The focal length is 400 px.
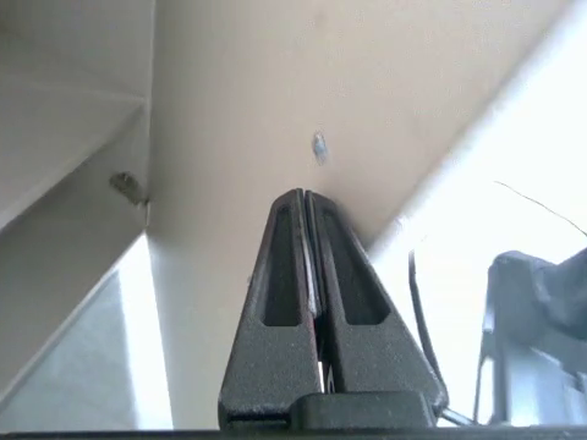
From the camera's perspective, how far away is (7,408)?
1.859 ft

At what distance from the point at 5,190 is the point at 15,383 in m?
0.303

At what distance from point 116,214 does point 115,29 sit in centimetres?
32.2

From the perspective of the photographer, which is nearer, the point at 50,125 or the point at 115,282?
the point at 50,125

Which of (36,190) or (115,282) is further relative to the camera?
(115,282)

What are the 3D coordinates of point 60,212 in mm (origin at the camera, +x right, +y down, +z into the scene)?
(-390, -13, 647)

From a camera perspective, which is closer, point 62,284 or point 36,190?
point 36,190

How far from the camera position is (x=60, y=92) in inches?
18.17

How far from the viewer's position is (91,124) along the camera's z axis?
45.0 centimetres

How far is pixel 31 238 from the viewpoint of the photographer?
1.992 ft

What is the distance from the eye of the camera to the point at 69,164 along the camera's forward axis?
404 millimetres

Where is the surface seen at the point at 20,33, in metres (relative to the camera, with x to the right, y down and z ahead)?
(-0.346, -0.236, 0.488)

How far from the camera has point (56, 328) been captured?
555 millimetres

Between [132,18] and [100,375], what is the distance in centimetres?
54.2

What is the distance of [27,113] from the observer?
1.396ft

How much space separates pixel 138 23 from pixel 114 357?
0.524 m

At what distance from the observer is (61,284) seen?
592 millimetres

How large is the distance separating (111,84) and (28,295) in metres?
0.330

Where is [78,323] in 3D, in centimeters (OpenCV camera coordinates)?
(-36.9, 17.7, 66.3)

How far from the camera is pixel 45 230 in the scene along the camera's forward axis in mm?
624

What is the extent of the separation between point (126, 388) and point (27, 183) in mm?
421
